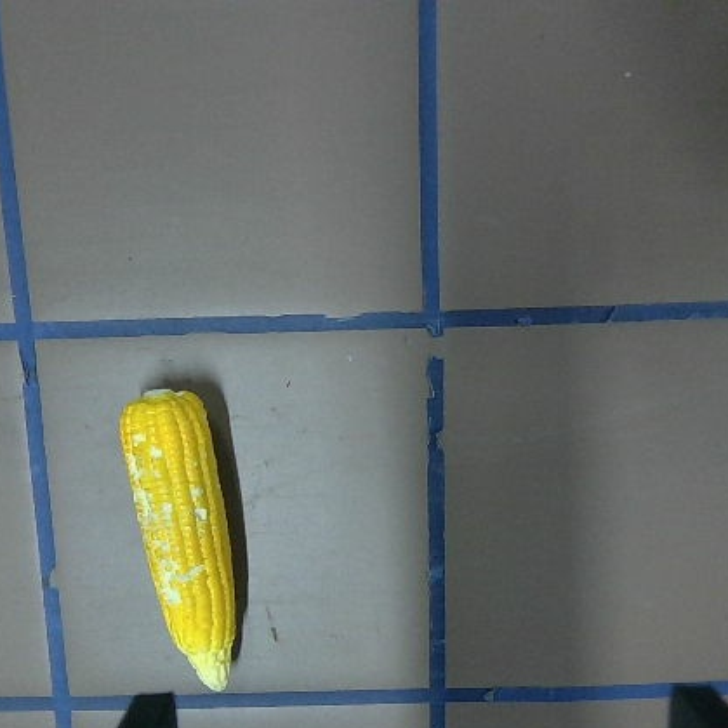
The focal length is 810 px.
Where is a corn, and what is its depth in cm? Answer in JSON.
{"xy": [165, 430], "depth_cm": 43.4}
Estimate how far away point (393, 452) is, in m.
0.482
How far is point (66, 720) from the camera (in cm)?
51.7
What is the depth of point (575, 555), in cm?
49.3
